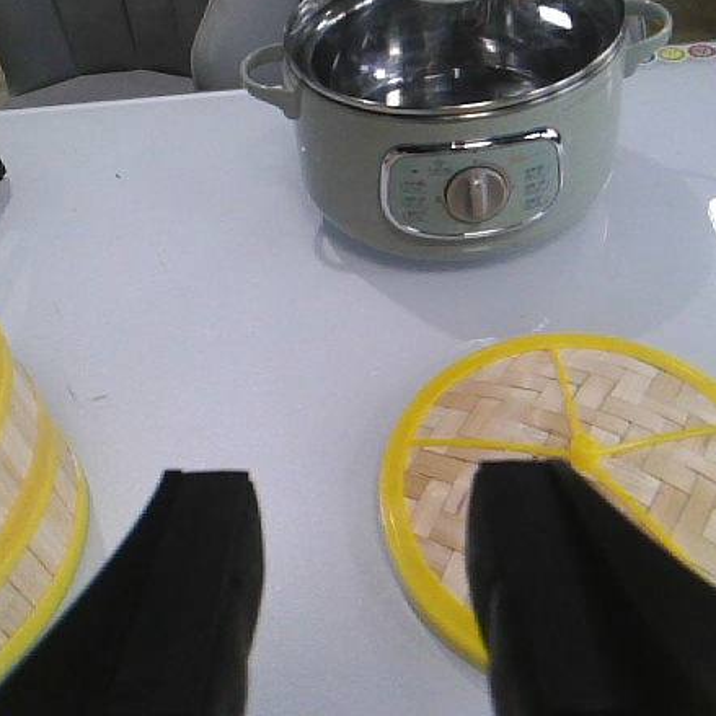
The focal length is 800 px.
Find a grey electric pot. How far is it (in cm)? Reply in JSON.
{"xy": [406, 165], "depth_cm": 51.9}
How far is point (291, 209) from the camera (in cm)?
67.8
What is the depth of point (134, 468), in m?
0.508
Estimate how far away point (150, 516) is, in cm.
9.9
